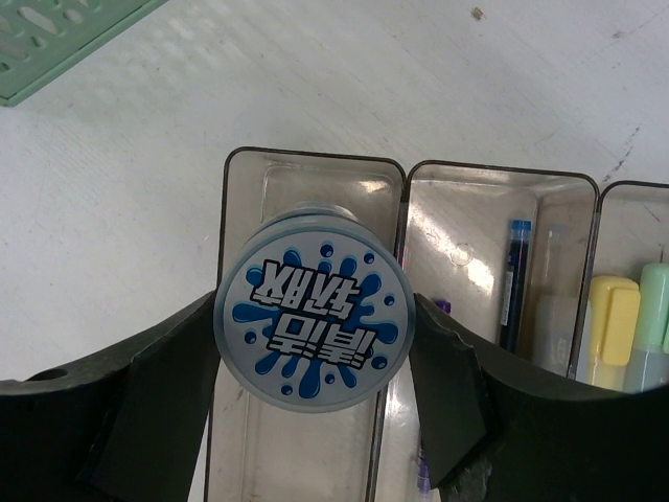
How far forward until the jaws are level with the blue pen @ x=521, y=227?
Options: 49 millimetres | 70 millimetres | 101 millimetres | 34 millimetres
70 millimetres

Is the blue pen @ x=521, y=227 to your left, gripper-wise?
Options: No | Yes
No

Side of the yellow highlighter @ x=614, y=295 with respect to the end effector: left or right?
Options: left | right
right

